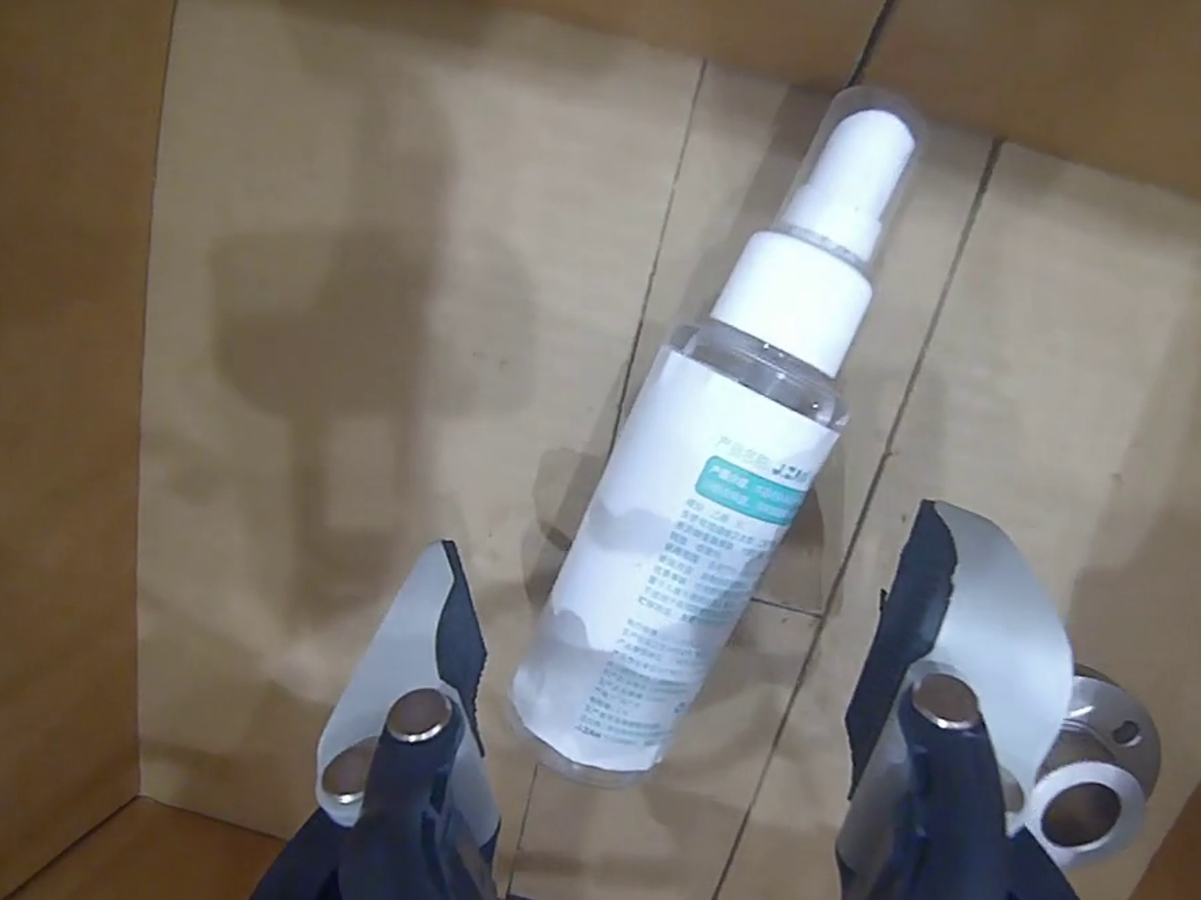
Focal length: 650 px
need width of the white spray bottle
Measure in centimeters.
The breadth of the white spray bottle is about 3.6 cm.
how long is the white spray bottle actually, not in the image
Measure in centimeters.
The object referred to as the white spray bottle is roughly 13.6 cm long.
